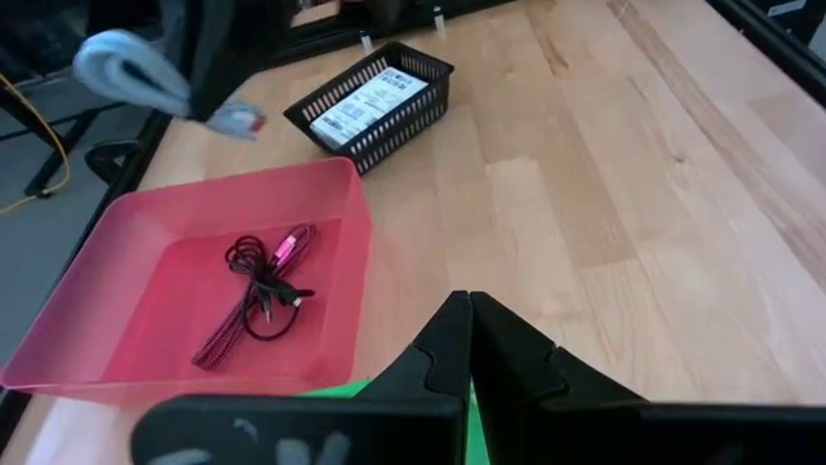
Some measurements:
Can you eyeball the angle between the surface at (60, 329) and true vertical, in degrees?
8°.
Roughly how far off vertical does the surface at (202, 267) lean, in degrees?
89°.
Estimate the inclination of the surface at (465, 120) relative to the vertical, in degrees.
90°.
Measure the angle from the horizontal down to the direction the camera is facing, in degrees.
50°.
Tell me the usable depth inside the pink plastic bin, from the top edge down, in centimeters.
6.3 centimeters.
